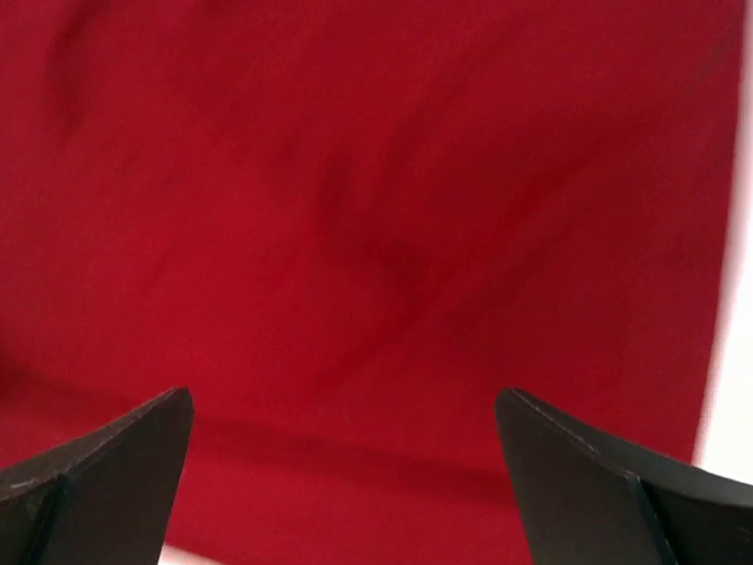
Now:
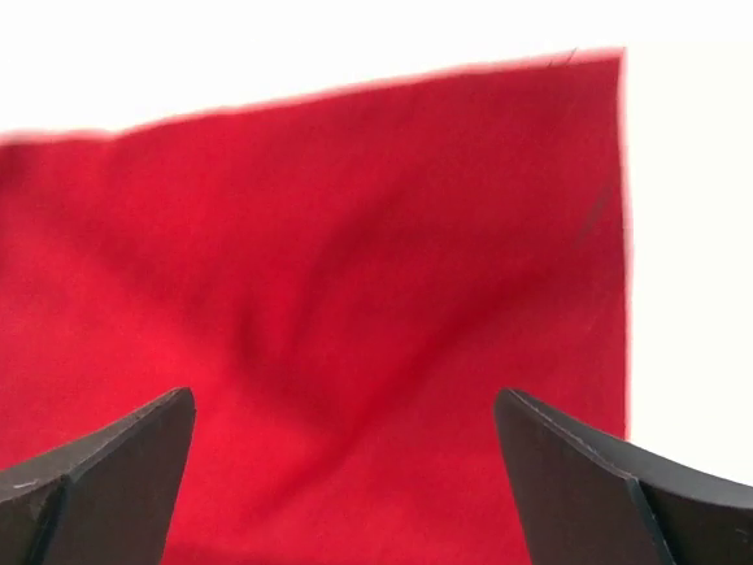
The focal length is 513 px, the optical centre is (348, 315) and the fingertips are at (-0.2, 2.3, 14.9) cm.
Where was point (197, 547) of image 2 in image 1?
[252, 426]
